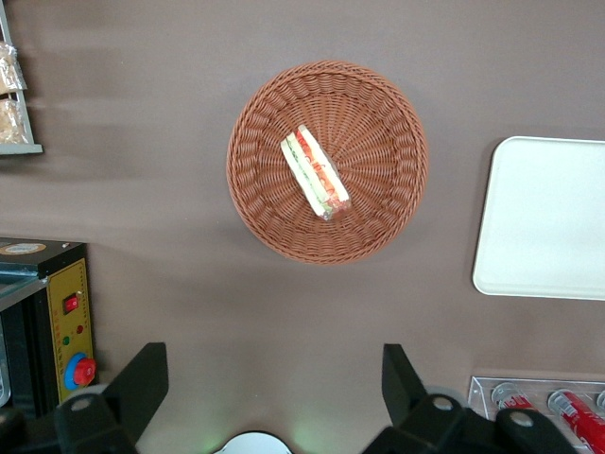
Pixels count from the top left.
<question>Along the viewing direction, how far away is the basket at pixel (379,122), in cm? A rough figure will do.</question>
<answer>around 56 cm</answer>
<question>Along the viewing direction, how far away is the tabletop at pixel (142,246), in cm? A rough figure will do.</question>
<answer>around 62 cm</answer>
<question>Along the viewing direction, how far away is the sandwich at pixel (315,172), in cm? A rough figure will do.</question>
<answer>around 50 cm</answer>
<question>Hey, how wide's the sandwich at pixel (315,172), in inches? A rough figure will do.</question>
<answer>around 2 in</answer>
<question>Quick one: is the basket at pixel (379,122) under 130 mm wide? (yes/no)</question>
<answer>no</answer>
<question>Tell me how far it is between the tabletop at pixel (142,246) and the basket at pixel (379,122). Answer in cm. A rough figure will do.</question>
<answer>around 44 cm</answer>
